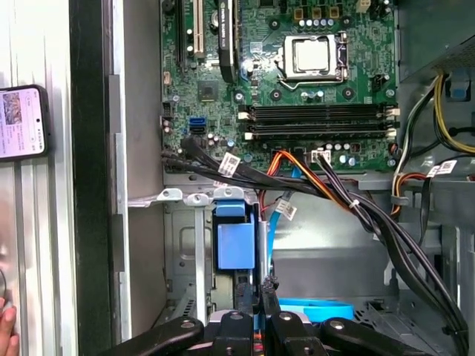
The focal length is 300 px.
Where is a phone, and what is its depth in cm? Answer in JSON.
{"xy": [24, 104], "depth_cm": 32.3}
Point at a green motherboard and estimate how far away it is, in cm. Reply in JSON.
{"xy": [198, 96], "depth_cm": 31.0}
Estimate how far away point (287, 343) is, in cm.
9.2
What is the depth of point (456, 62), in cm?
26.1
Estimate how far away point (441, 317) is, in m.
0.20
